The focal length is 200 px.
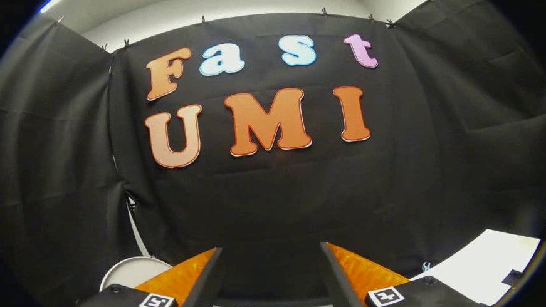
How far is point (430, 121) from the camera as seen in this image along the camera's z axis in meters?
0.968

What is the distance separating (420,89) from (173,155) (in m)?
1.548

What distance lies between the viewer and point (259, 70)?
0.974 m

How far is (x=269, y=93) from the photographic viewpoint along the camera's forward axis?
0.968 metres

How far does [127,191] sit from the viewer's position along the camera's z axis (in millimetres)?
912

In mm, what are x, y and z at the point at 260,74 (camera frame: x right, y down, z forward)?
(-63, -473, 972)

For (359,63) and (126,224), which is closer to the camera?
(126,224)

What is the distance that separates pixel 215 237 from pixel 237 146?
23.46 inches

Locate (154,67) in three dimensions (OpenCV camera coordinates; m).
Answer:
(-0.698, -0.597, 0.942)

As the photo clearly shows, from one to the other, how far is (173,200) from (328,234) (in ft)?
2.894

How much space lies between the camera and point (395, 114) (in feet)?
3.256

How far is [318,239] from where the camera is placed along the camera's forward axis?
99.9 centimetres

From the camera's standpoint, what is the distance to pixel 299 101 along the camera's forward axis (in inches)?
38.22

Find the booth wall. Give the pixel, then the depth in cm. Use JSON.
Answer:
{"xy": [271, 208], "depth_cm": 98.2}

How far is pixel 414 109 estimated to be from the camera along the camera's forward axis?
3.220ft

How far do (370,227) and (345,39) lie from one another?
1.311 meters

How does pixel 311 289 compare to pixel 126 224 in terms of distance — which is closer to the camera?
pixel 126 224
